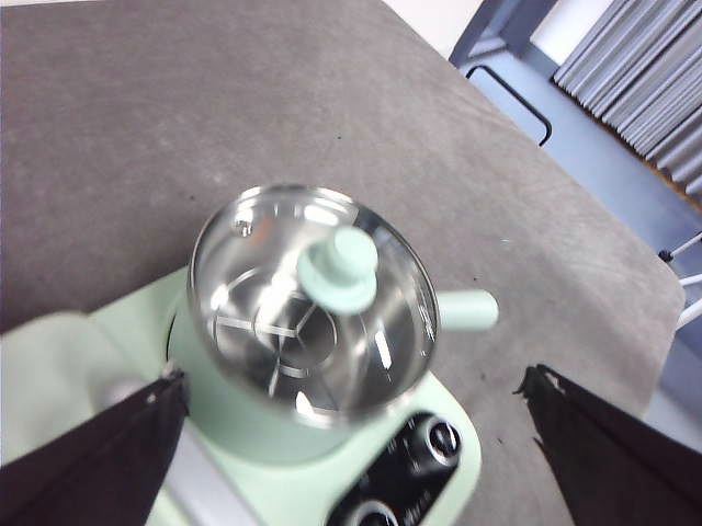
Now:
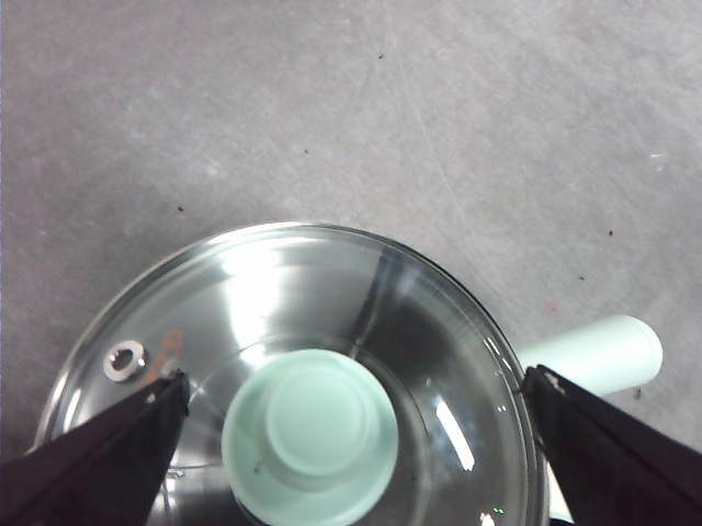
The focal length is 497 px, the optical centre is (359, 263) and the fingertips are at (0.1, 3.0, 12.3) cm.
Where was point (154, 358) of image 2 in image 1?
[255, 232]
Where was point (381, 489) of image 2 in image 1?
[371, 296]
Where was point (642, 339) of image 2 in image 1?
[488, 302]
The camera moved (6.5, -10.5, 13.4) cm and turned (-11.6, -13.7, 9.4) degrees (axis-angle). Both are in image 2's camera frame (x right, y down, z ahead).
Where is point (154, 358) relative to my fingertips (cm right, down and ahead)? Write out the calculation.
Same point in image 1: (255, 232)
Lens distortion: small
With the camera's turn undone = (255, 232) rotated by (11.6, 13.7, -9.4) degrees = (362, 138)
Disparity in y = 138 - 358 = -220 px
Pixels from centre = 138 - 263 = -125 px
Depth = (focal length * move down - pixels from centre * move ahead) / disparity = (497 * (-10.5) - (-125) * 13.4) / (-220) = (-5218.5 - (-1675)) / (-220) = -3543.5 / (-220) = 16.1 cm
Right of the camera = (x - centre x) * depth / focal length = (154 - 359) * 16.1 / 497 = -6.6 cm
Down from the camera = (y - centre y) * depth / focal length = (358 - 263) * 16.1 / 497 = 3.1 cm
Offset = (right, down, depth) - fingertips = (-6.6, 3.1, 16.1) - (0.1, 3.0, 12.3) = (-6.7, 0.1, 3.8) cm
If I closed now, would that point be between the fingertips? no
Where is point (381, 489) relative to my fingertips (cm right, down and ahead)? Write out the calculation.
Same point in image 1: (371, 296)
Lens distortion: small
With the camera's turn undone = (371, 296) rotated by (11.6, 13.7, -9.4) degrees = (490, 182)
Disparity in y = 182 - 489 = -307 px
Pixels from centre = 182 - 263 = -81 px
Depth = (focal length * move down - pixels from centre * move ahead) / disparity = (497 * (-10.5) - (-81) * 13.4) / (-307) = (-5218.5 - (-1085.4)) / (-307) = -4133.1 / (-307) = 13.5 cm
Right of the camera = (x - centre x) * depth / focal length = (381 - 359) * 13.5 / 497 = 0.6 cm
Down from the camera = (y - centre y) * depth / focal length = (489 - 263) * 13.5 / 497 = 6.1 cm
Offset = (right, down, depth) - fingertips = (0.6, 6.1, 13.5) - (0.1, 3.0, 12.3) = (0.5, 3.1, 1.2) cm
If I closed now, would that point be between the fingertips? no
